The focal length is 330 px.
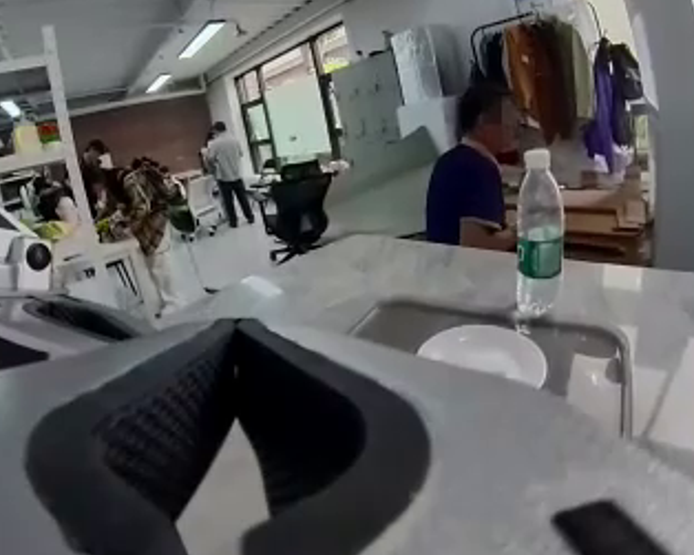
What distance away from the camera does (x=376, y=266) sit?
75.7 centimetres

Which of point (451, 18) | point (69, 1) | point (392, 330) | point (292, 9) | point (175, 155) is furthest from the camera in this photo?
point (175, 155)

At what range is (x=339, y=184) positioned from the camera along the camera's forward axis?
391.8 centimetres

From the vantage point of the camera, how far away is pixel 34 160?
2.901 ft

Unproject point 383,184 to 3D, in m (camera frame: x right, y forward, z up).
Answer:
(0.406, 3.486, 0.937)

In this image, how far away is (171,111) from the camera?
391.4 centimetres

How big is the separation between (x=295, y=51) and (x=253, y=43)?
2.135 ft

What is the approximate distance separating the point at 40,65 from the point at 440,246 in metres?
1.569

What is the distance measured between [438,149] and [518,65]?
949 millimetres

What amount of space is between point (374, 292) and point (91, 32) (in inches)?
152.42

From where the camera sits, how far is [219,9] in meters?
2.694

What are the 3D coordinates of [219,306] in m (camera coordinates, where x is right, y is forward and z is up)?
(-0.250, 0.664, -0.068)

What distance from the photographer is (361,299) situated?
0.644 m

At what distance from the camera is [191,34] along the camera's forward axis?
2.821 meters

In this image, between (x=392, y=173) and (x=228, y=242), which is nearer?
(x=392, y=173)

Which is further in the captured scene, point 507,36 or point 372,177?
point 372,177

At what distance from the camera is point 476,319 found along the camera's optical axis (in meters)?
0.543

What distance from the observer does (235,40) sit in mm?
3520

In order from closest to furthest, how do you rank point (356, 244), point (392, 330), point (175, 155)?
1. point (392, 330)
2. point (356, 244)
3. point (175, 155)

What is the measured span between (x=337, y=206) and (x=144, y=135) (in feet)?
9.655

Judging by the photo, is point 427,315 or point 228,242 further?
point 228,242

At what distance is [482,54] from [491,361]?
289.1cm

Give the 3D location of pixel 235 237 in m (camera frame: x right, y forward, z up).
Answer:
(-1.346, 3.962, 0.443)
